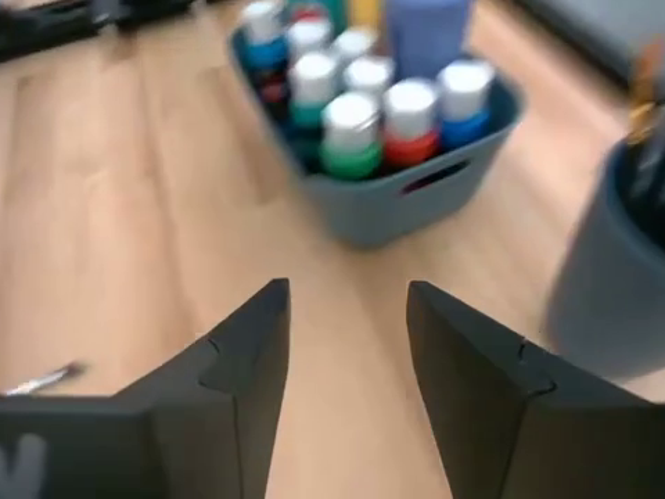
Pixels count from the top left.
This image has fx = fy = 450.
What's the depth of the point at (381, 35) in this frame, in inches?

In camera coordinates, the point at (381, 35) has a depth of 11.0in.

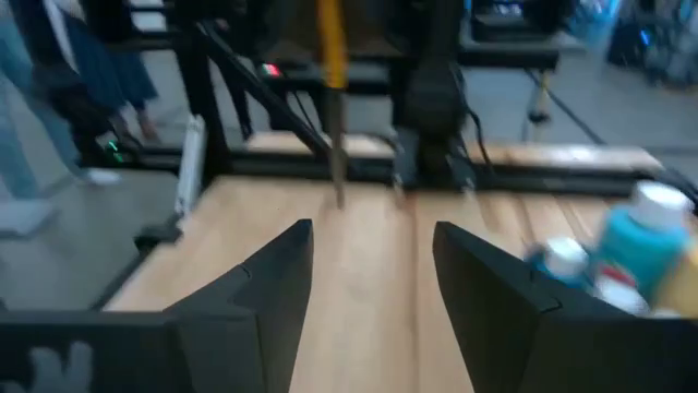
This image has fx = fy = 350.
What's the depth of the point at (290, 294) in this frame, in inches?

In camera coordinates, the point at (290, 294) has a depth of 3.1in.

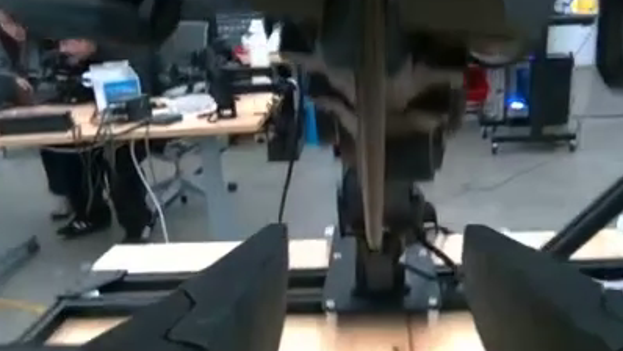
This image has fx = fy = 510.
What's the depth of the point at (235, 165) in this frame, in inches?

In camera coordinates, the point at (235, 165) has a depth of 145.7in.

